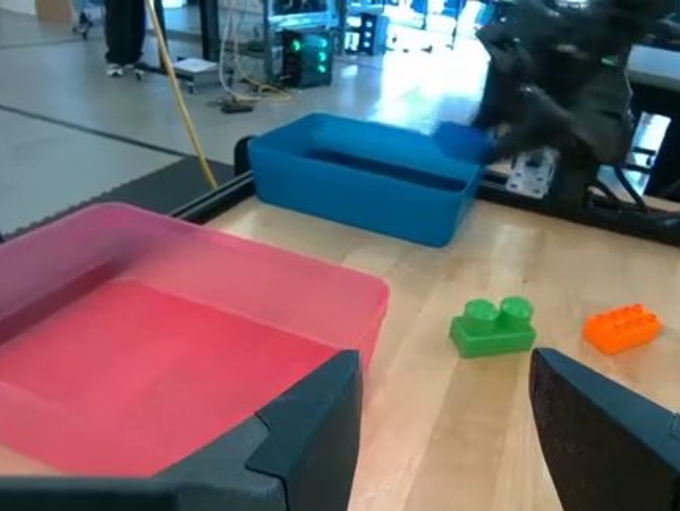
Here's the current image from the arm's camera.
- If x runs from the photo's left edge rightward, is the orange block near [620, 329]'s x minus the small green studded brick near [491, 331]'s x positive?
- Yes.
- Hauling the orange block near [620, 329] over to the small green studded brick near [491, 331], which side of the orange block near [620, 329] is the leading side, left or right?
- Left.
